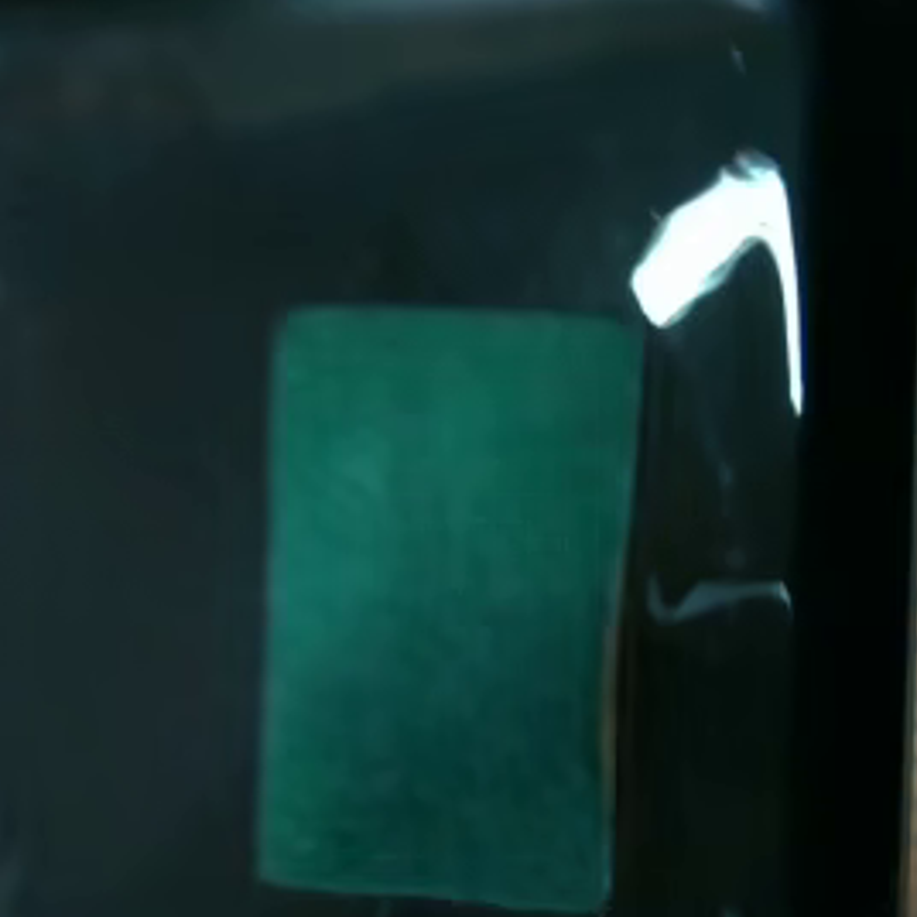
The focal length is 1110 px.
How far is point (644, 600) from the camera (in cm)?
19.1
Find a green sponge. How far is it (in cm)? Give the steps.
Position in the image: (453, 436)
Endpoints: (429, 893), (461, 313)
Size in pixels = √((461 - 429)² + (893 - 313)²) = 581 px
Real size ≈ 9.0 cm
Distance from the camera = focal length × real size / size in pixels = 1110 × 9.0 / 581 = 17.2 cm
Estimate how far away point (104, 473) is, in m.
0.205
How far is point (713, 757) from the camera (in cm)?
19.2
